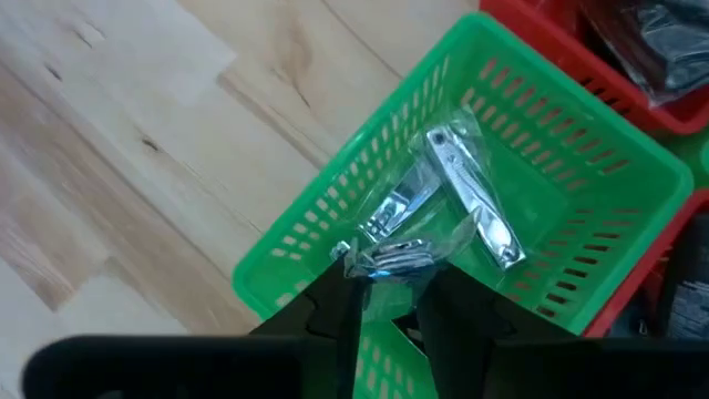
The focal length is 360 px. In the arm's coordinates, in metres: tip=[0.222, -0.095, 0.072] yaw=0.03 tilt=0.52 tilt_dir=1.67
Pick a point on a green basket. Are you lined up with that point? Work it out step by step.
Green basket: at (594, 187)
Going straight down, the gripper lands at: (389, 261)
Gap right in the image ≈ 0.102 m
Gap up in the image ≈ 0.034 m
Image right, in the arm's axes = (cos(yaw), sin(yaw)) = (cos(0.03), sin(0.03)) = (1.000, 0.030)
Image up, in the arm's axes = (-sin(yaw), cos(yaw)) = (-0.030, 1.000)
Move = gap right × image right + gap up × image up = 0.102 × (1.000, 0.030) + 0.034 × (-0.030, 1.000) = (0.101, 0.037) m
Goal = tip + move = (0.222, -0.095) + (0.101, 0.037) = (0.323, -0.058) m
Distance to move = √(0.101² + 0.037²) = 0.108 m
Lined up (within 0.02 m)? 0.108 ≥ 0.02, so no
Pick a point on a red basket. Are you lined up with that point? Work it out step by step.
Red basket: at (678, 118)
Going straight down, the gripper lands at: (389, 261)
Gap right in the image ≈ 0.119 m
Gap up in the image ≈ 0.057 m
Image right, in the arm's axes = (cos(yaw), sin(yaw)) = (cos(0.03), sin(0.03)) = (1.000, 0.030)
Image up, in the arm's axes = (-sin(yaw), cos(yaw)) = (-0.030, 1.000)
Move = gap right × image right + gap up × image up = 0.119 × (1.000, 0.030) + 0.057 × (-0.030, 1.000) = (0.117, 0.061) m
Goal = tip + move = (0.222, -0.095) + (0.117, 0.061) = (0.339, -0.034) m
Distance to move = √(0.117² + 0.061²) = 0.132 m
Lined up (within 0.02 m)? 0.132 ≥ 0.02, so no
